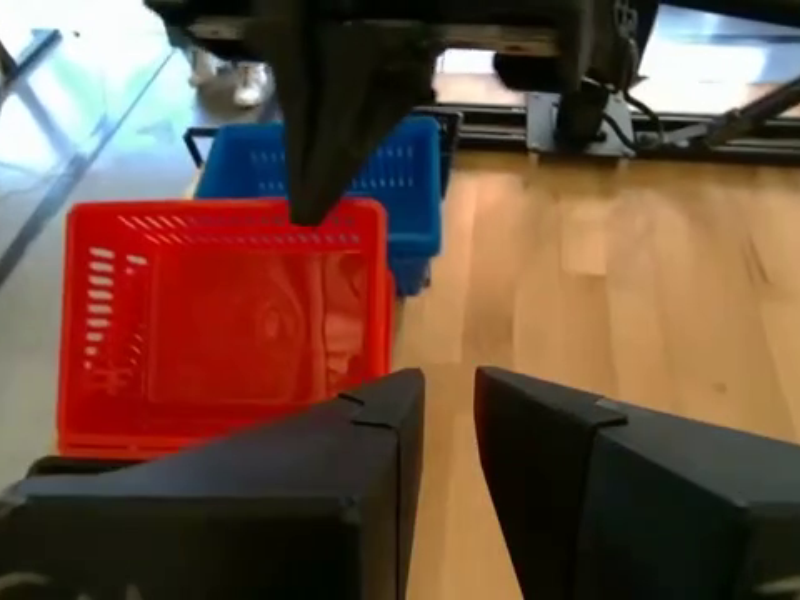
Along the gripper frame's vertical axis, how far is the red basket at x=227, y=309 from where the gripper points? The TCP, moving up or down in the gripper frame to center on the red basket at x=227, y=309, needs to go 0.058 m down.
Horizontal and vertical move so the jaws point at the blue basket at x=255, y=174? The lateral and vertical move bringing the gripper in line with the blue basket at x=255, y=174 is 0.141 m to the left and 0.001 m up.
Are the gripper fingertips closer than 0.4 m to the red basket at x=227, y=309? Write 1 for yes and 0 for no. 1
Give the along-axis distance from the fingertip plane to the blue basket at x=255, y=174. Looking down the gripper's axis, the fingertips are behind the blue basket at x=255, y=174 by 0.409 m.
